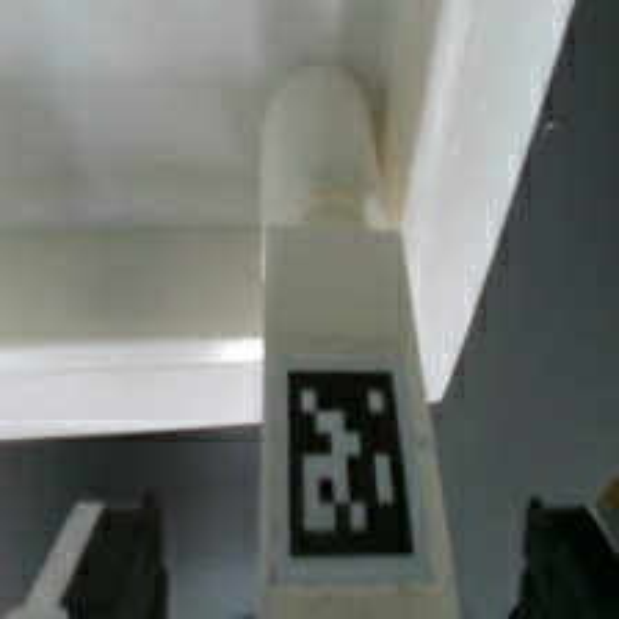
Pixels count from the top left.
Operator: Between the point at (570, 266) and the point at (567, 125), what's the distance? I need it in m. Number only.
Robot: 0.044
Operator: Locate the leg with one point.
Robot: (346, 415)
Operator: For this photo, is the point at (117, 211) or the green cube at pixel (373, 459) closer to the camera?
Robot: Green cube not visible
Operator: What's the camera depth reading for the point at (164, 366)? I need it in m. Number only.
Robot: 0.128
